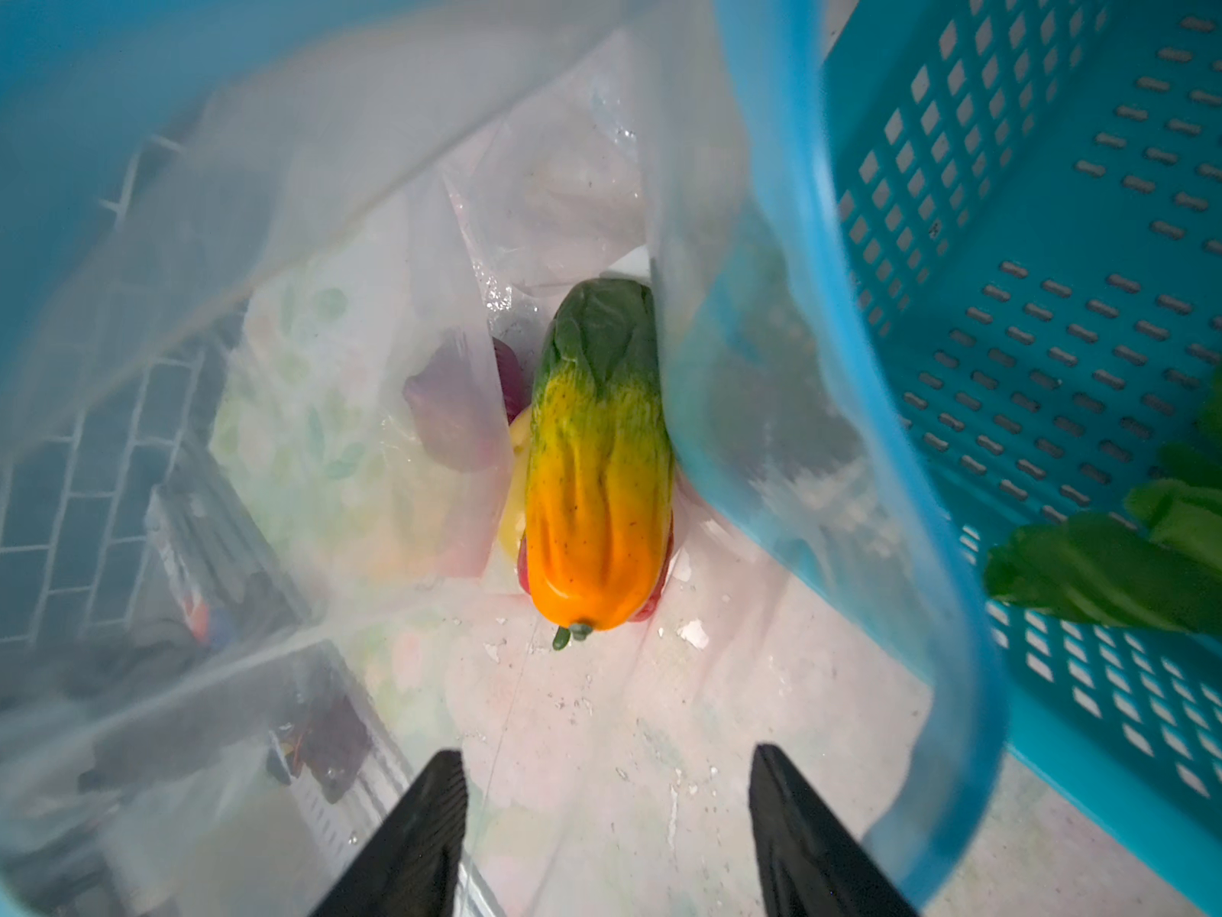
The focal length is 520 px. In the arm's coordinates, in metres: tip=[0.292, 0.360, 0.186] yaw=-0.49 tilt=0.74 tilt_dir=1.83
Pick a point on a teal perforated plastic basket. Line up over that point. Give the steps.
Teal perforated plastic basket: pixel (1078, 179)
Going straight down, the gripper lands at: (790, 610)
Error right in the picture ~ 0.105 m
Error up in the picture ~ 0.156 m
Picture right, in the arm's axes = (cos(yaw), sin(yaw)) = (cos(-0.49), sin(-0.49)) = (0.882, -0.471)
Picture up, in the arm's axes = (-sin(yaw), cos(yaw)) = (0.471, 0.882)
Move = error right * picture right + error up * picture up = 0.105 * (0.882, -0.471) + 0.156 * (0.471, 0.882) = (0.166, 0.088) m
Target = tip + move = (0.292, 0.360) + (0.166, 0.088) = (0.458, 0.448) m
Distance to move = sqrt(0.166**2 + 0.088**2) = 0.188 m
Already lined up (within 0.02 m)? 0.188 >= 0.02, so no
